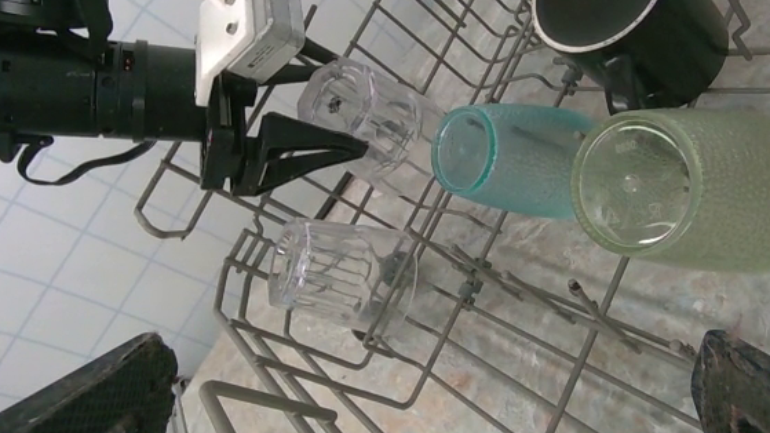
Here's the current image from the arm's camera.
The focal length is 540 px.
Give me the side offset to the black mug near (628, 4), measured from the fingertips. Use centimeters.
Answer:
About 10.0 centimeters right.
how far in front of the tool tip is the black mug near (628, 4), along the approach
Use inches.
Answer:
Approx. 8.2 inches.
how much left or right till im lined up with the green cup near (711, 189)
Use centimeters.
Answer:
That's 9.7 centimeters right.
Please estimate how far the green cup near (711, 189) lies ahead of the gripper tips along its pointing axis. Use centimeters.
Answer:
Something like 9.3 centimeters.
